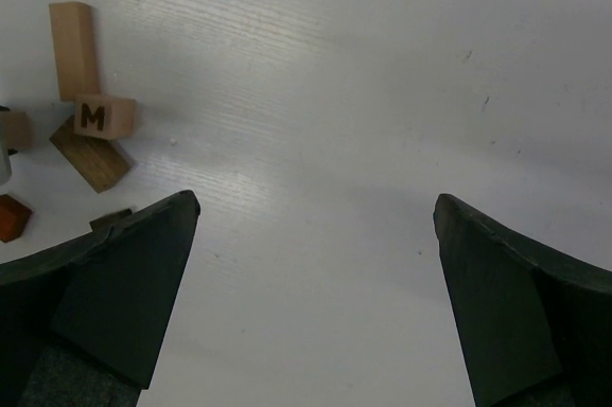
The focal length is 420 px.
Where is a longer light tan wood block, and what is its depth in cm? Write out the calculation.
Pixel: (71, 17)
Opposite edges: (69, 2), (80, 94)
Size in the image = √((80 - 69)² + (94 - 2)²) = 93 px
Real size ≈ 6.9 cm
Depth = focal length · real size / size in the image = 420 · 6.9 / 93 = 31.2 cm
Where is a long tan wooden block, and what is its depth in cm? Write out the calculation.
Pixel: (94, 158)
Opposite edges: (63, 124), (116, 181)
Size in the image = √((116 - 63)² + (181 - 124)²) = 78 px
Real size ≈ 6.1 cm
Depth = focal length · real size / size in the image = 420 · 6.1 / 78 = 32.8 cm
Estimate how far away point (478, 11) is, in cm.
29.4
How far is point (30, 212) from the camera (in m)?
0.358
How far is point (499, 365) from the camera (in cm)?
9.3
